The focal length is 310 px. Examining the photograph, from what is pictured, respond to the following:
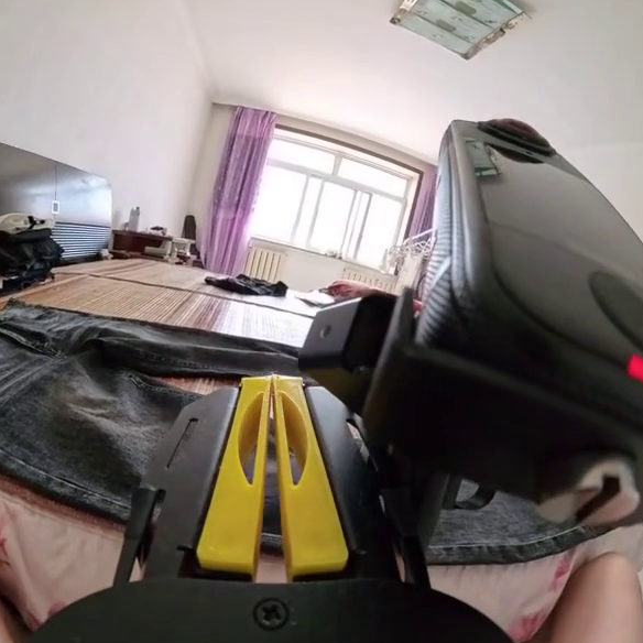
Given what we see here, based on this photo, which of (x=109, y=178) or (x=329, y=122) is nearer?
(x=109, y=178)

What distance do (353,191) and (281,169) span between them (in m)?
1.176

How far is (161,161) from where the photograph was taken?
308.7 cm

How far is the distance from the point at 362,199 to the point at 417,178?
978 millimetres

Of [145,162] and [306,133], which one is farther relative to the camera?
[306,133]

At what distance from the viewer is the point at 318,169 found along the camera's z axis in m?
4.697

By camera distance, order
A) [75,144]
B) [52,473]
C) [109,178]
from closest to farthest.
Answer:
[52,473] < [75,144] < [109,178]

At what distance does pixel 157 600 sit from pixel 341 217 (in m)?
5.198

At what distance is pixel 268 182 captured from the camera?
15.116ft

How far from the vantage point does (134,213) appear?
262.2 centimetres

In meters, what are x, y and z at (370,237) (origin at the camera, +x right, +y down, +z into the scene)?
(0.813, -1.378, 5.058)

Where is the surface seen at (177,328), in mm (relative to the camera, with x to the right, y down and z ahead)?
(-395, 10, 800)

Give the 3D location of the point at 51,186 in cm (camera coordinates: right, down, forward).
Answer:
(-164.0, -96.3, 141.3)

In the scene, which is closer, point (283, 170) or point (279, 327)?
point (279, 327)

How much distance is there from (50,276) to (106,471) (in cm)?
127.8

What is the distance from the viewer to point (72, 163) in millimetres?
1615

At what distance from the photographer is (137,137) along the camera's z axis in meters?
2.417

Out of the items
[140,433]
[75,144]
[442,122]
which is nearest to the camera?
[140,433]

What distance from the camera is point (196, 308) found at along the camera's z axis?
1114 mm

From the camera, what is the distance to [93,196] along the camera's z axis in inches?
76.39

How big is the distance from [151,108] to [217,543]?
3682 mm

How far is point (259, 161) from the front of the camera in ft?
14.121

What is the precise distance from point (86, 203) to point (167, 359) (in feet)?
7.144
